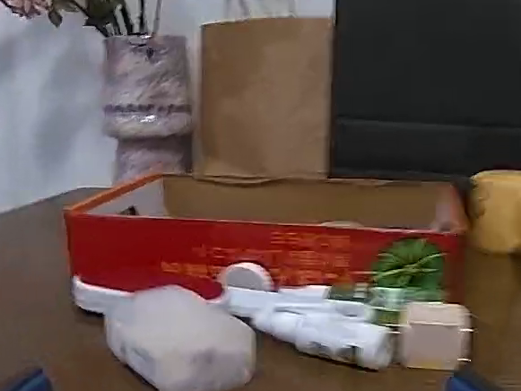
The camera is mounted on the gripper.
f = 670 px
> Which of the white tube or the small beige block at (433, 334) would a right-to-left scan of the image pass over first?
The small beige block
> If this photo were printed on clear film and viewed from the back, would the yellow mug be on the left or right of the white tube?
Left
> If you cut the photo in half but wanted to keep the yellow mug, which half would you throw away, right or left?
Left
